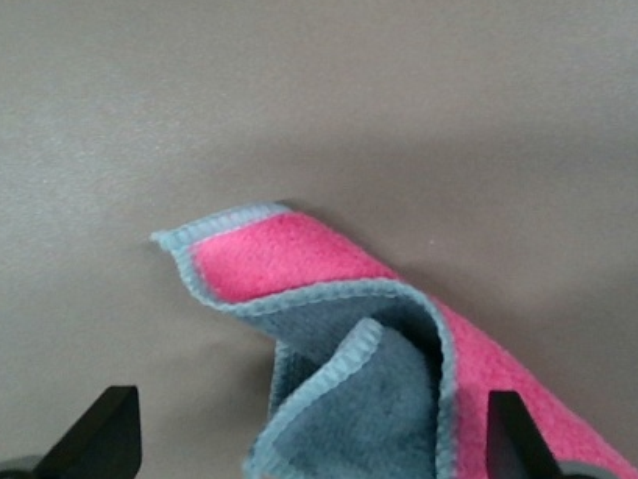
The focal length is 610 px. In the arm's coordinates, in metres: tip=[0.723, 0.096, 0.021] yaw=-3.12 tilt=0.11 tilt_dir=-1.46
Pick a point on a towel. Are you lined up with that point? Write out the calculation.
Towel: at (378, 392)
Going straight down, the gripper lands at: (319, 403)
Gap right in the image ≈ 0.016 m
Gap up in the image ≈ 0.006 m
Image right, in the arm's axes = (cos(yaw), sin(yaw)) = (cos(-3.12), sin(-3.12)) = (-1.000, -0.022)
Image up, in the arm's axes = (-sin(yaw), cos(yaw)) = (0.022, -1.000)
Move = gap right × image right + gap up × image up = 0.016 × (-1.000, -0.022) + 0.006 × (0.022, -1.000) = (-0.016, -0.006) m
New position = tip + move = (0.723, 0.096) + (-0.016, -0.006) = (0.707, 0.090) m
Length of the move = √((-0.016)² + (-0.006)²) = 0.017 m
Lined up (within 0.02 m)? 0.017 < 0.02, so yes
